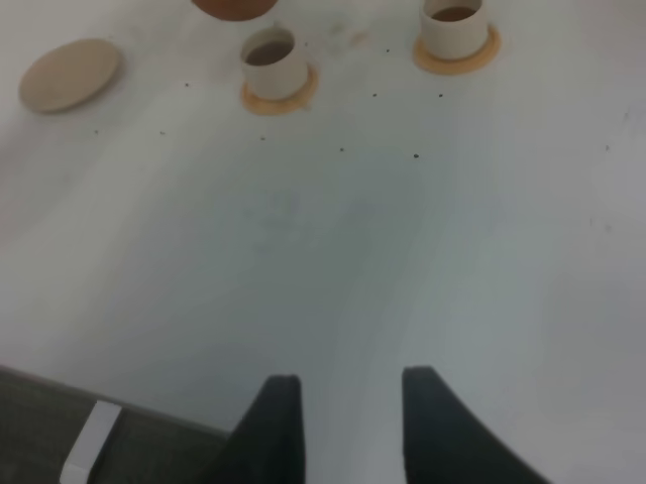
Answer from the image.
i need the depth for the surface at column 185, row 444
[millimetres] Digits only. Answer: 381
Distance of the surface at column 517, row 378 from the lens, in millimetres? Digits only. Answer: 359
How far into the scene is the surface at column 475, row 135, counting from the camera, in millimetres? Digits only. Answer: 484
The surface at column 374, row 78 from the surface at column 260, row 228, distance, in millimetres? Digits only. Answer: 185
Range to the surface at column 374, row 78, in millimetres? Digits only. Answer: 547
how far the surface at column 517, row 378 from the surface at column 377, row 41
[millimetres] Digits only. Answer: 353
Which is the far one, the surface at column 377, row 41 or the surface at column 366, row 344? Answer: surface at column 377, row 41
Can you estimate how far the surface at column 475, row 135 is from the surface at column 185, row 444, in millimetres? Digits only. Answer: 313
